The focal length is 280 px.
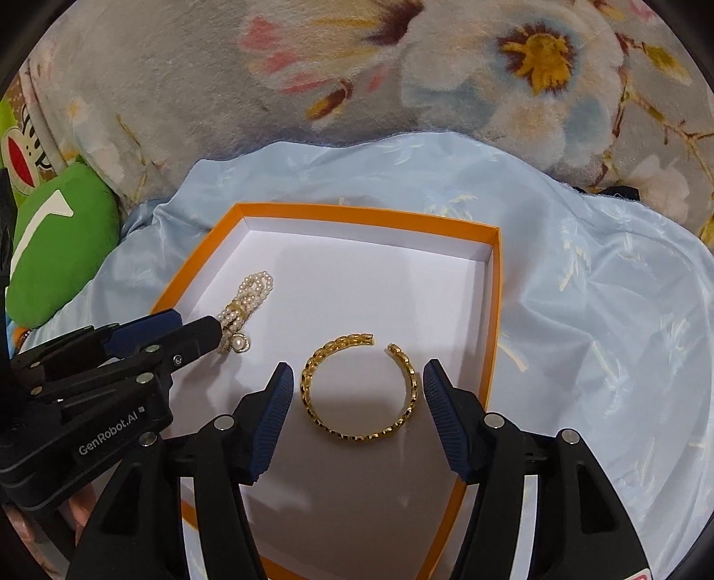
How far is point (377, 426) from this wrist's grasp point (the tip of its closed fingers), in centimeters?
2.7

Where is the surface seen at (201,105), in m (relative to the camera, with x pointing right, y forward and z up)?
(-0.173, 0.211, 0.214)

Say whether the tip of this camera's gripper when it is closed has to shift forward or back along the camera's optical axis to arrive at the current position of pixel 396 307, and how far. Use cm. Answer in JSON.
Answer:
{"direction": "forward", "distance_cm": 3.2}

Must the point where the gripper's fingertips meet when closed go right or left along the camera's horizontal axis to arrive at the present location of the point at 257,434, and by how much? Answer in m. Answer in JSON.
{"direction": "left", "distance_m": 0.031}

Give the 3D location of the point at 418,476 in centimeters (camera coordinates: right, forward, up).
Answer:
(2.7, 10.7, -8.1)

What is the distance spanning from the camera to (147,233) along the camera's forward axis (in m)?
0.29

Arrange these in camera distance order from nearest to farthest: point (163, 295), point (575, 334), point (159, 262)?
point (575, 334) → point (163, 295) → point (159, 262)

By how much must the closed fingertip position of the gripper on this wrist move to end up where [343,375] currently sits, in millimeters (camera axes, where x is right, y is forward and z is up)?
(-9, 15, -4)

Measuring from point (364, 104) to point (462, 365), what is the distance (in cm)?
23.0

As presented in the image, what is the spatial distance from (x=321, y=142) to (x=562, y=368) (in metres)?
0.28

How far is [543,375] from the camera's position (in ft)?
0.41

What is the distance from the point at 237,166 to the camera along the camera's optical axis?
24.8 cm

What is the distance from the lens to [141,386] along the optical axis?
0.198 feet

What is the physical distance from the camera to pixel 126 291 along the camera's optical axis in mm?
229

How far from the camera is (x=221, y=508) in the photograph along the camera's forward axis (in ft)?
0.14

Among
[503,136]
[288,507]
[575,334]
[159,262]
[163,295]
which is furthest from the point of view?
[159,262]

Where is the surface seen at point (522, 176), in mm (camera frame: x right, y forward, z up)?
(126, 170, 96)

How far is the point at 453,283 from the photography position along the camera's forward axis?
0.16m

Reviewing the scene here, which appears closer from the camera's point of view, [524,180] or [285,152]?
[524,180]

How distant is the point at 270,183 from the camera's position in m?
0.23

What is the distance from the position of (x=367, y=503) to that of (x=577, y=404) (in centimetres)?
12.0

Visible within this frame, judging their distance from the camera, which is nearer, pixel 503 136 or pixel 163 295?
pixel 163 295

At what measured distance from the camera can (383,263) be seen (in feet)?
0.60

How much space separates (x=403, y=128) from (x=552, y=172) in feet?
0.53

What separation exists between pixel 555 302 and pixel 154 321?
0.25m

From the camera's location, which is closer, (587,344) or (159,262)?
(587,344)
